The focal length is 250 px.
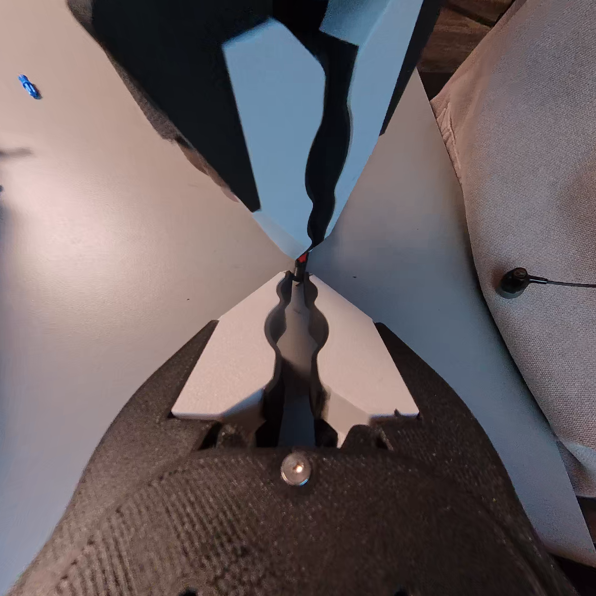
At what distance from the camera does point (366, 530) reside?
0.042 meters

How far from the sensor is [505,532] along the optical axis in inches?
1.78

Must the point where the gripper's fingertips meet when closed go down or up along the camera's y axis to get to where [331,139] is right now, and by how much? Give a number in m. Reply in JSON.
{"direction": "up", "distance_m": 0.042}

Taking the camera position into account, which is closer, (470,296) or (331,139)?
(331,139)

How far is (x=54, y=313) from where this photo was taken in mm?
137

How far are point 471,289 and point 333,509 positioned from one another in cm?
18.0

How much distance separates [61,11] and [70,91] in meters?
0.095

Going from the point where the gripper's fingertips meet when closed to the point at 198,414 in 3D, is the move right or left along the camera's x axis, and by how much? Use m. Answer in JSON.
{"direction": "left", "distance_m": 0.025}

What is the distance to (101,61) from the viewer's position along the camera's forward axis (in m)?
0.198

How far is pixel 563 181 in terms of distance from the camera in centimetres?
13.5

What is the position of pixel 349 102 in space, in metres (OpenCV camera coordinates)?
(0.015, -0.057, 0.073)

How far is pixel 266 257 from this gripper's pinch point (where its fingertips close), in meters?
0.027

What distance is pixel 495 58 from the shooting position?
0.163 meters

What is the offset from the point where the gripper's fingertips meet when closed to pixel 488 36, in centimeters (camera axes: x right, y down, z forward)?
(13.9, -17.6, 3.0)

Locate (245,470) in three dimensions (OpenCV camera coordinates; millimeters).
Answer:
(-11, 34, 50)

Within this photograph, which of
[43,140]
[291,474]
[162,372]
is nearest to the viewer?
[291,474]

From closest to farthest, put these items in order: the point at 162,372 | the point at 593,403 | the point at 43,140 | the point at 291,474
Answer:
the point at 291,474, the point at 162,372, the point at 593,403, the point at 43,140

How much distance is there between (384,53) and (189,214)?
0.138 m

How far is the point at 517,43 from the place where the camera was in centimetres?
15.0

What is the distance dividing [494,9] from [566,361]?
281.4 centimetres

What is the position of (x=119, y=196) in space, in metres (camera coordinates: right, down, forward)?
(-0.117, -0.067, 0.164)

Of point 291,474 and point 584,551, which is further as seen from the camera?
point 584,551

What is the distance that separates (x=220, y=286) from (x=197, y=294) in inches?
0.56

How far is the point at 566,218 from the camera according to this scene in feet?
0.439

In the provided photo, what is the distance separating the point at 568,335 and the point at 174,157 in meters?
0.264

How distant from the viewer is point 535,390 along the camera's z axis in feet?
0.476

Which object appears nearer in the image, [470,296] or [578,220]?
[578,220]
